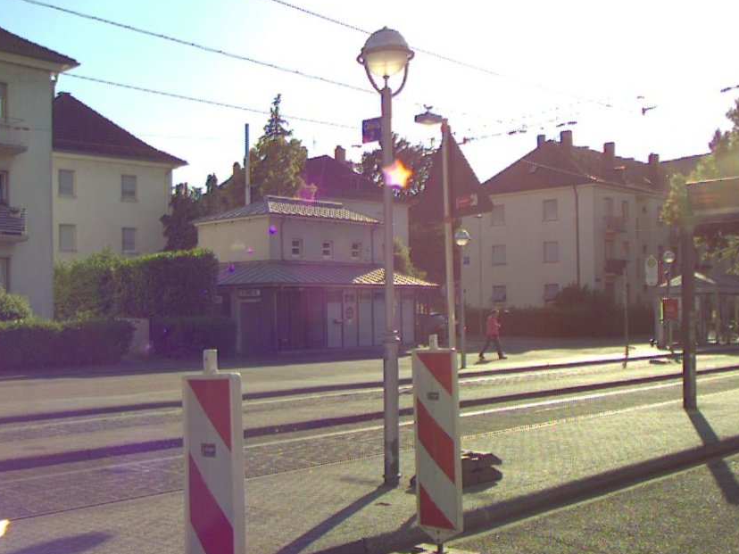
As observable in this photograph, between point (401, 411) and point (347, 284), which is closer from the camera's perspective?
point (401, 411)

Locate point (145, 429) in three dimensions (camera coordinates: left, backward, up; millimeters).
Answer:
(2805, -10828, -1855)

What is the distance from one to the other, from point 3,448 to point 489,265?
61843mm

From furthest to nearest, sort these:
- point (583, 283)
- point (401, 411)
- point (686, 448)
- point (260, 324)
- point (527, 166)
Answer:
1. point (527, 166)
2. point (583, 283)
3. point (260, 324)
4. point (401, 411)
5. point (686, 448)

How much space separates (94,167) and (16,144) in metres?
19.9

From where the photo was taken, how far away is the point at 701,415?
12822 millimetres

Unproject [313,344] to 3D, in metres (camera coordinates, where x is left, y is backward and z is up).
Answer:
(2.24, -35.12, -2.57)

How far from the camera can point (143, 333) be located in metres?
30.6

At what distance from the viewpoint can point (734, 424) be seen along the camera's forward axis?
1178 centimetres

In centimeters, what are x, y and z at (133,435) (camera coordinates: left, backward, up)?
(278, -1016, -182)

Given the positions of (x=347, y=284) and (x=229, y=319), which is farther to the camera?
(x=347, y=284)

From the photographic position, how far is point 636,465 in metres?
8.84

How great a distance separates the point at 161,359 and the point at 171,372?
16.0 ft

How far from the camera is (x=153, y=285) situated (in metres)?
31.4

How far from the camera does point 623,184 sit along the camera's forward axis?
68216 mm

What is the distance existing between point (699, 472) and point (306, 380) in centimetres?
1127

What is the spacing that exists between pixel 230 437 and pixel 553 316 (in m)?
46.5

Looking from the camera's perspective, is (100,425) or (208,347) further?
(208,347)

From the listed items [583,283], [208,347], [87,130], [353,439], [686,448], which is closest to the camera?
[686,448]

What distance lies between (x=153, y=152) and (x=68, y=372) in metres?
28.7

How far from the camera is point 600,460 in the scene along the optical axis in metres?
8.72

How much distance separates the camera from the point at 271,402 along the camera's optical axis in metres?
15.5

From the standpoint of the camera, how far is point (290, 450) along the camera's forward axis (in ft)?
32.5
